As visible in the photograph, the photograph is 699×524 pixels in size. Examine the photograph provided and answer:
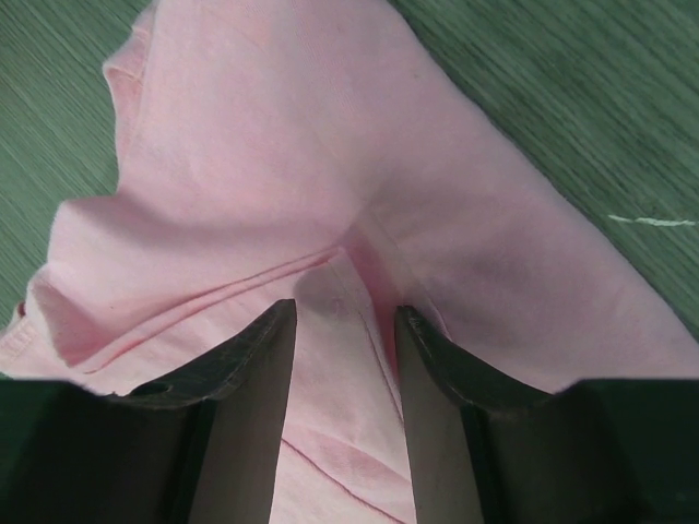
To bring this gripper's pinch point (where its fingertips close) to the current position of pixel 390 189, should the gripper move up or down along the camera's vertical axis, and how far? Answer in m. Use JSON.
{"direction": "up", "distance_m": 0.041}

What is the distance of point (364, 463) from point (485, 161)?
12.2 centimetres

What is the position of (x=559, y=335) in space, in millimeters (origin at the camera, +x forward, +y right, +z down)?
(135, 66, 23)

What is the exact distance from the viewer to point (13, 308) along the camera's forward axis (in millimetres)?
237

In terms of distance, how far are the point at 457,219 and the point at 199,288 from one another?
10.0 centimetres

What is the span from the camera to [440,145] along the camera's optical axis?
13.1 cm

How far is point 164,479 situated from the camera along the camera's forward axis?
52 mm

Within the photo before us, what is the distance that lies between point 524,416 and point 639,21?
0.12 metres

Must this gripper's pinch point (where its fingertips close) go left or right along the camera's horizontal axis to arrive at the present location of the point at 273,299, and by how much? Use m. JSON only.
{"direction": "left", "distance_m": 0.026}

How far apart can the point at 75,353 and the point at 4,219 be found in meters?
0.10

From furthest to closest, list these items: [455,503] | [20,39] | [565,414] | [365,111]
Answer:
[20,39]
[365,111]
[455,503]
[565,414]

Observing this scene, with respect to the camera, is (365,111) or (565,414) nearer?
(565,414)

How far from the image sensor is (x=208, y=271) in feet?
0.53

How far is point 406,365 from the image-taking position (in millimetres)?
116

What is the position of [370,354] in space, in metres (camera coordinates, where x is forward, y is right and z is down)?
(0.152, 0.007, 0.033)

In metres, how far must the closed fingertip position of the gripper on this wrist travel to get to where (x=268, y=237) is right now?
0.04

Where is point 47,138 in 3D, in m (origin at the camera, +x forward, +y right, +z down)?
(0.198, -0.142, -0.058)

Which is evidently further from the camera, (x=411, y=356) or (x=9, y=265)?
(x=9, y=265)

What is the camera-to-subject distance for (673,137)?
0.12 m

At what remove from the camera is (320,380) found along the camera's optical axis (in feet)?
0.53

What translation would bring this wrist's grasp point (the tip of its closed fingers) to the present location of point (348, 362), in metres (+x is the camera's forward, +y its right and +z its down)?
(0.006, 0.002, 0.019)

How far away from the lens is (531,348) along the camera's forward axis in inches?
5.43

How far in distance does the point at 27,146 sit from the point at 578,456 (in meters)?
0.25

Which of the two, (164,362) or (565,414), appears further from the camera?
(164,362)

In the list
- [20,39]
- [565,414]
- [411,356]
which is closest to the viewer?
[565,414]

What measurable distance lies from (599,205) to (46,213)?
0.24 meters

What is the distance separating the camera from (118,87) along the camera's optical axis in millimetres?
160
